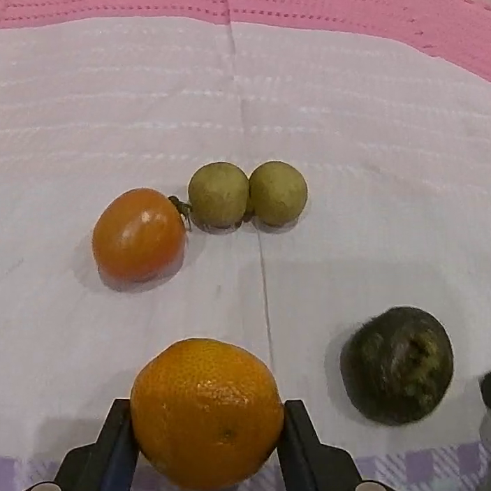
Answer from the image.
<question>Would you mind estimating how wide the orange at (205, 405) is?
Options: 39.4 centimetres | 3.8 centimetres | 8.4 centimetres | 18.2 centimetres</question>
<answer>3.8 centimetres</answer>
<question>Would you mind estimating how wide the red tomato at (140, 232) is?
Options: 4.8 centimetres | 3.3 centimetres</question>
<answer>3.3 centimetres</answer>
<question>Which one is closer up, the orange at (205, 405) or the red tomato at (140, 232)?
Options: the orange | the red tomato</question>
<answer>the orange</answer>
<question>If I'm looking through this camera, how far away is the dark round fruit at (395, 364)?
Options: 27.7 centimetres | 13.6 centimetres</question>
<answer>13.6 centimetres</answer>
